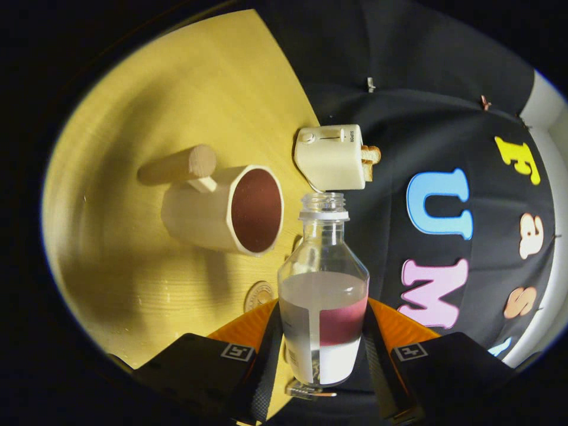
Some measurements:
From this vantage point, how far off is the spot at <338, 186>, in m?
0.544 m
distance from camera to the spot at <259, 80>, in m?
0.341 m
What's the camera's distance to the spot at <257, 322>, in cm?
10.2 cm
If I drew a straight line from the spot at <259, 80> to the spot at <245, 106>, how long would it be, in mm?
129 mm
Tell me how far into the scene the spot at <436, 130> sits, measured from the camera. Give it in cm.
65.4 cm
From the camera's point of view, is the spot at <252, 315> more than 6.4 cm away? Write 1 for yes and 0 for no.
1
